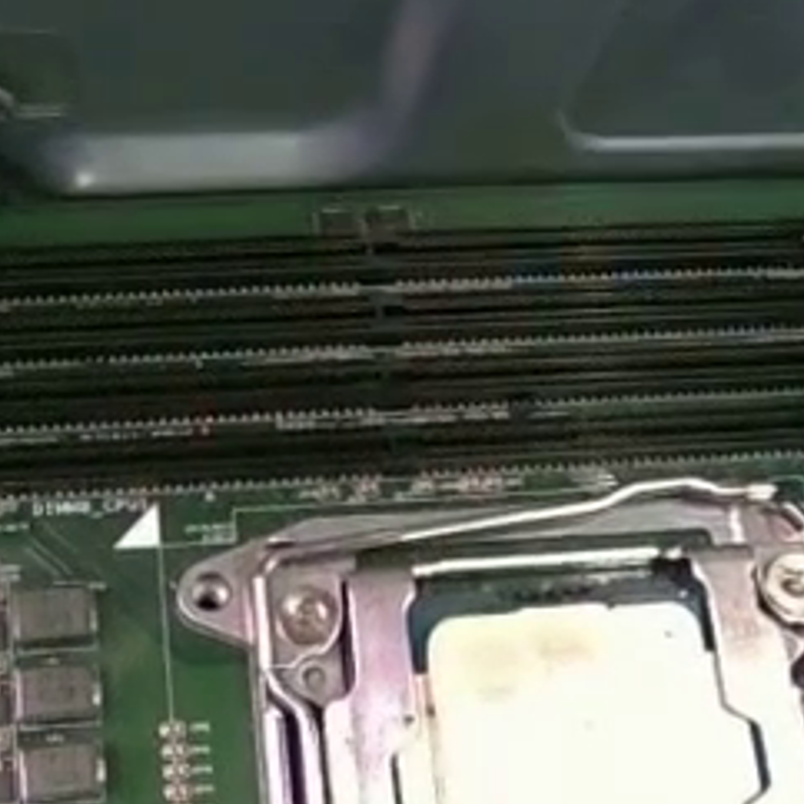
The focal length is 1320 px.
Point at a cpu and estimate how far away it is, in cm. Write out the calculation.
Pixel: (593, 762)
Opposite edges: (434, 784), (759, 762)
Apparent size = √((759 − 434)² + (784 − 762)²) = 326 px
Actual size ≈ 4.5 cm
Distance = focal length × actual size ÷ apparent size = 1320 × 4.5 ÷ 326 = 18.2 cm
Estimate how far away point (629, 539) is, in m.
0.19
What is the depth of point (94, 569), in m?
0.19
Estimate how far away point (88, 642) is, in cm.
18.0
